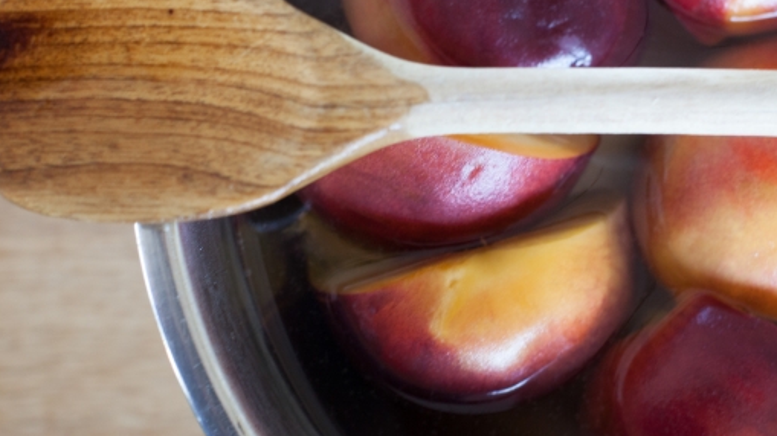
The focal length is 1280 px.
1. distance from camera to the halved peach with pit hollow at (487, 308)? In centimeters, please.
roughly 27.6 centimeters
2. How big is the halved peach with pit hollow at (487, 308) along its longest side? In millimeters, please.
roughly 65 millimeters
